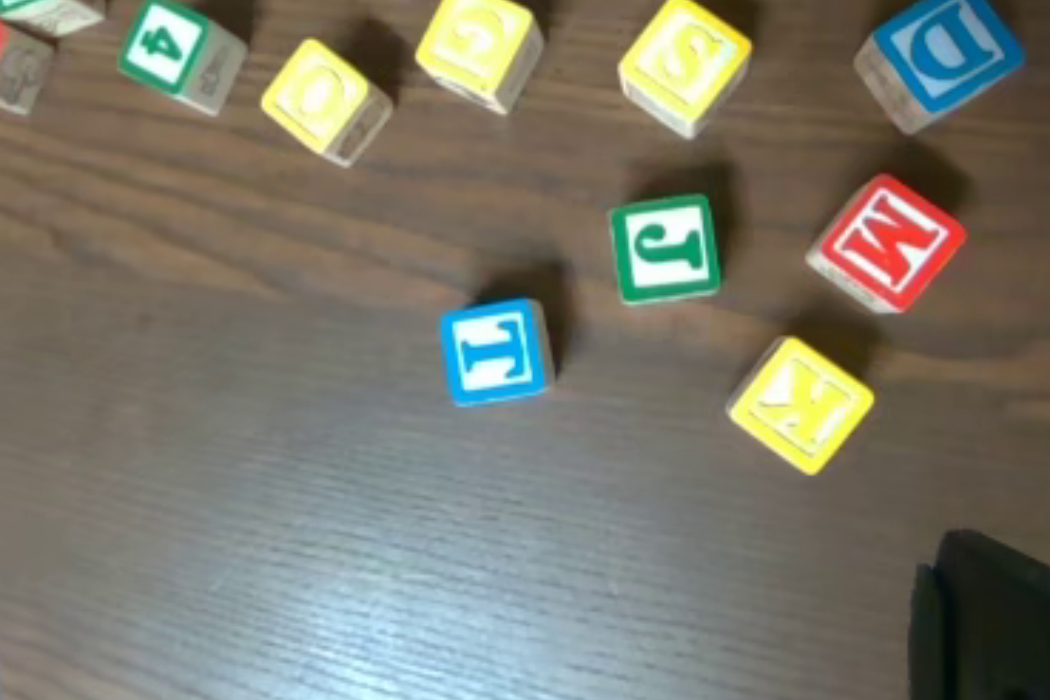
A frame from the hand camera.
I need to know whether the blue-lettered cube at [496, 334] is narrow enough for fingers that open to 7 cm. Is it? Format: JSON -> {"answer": true}
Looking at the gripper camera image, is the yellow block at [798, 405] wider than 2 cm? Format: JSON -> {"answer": true}
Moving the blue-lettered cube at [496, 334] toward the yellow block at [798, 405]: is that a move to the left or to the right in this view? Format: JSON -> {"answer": "right"}
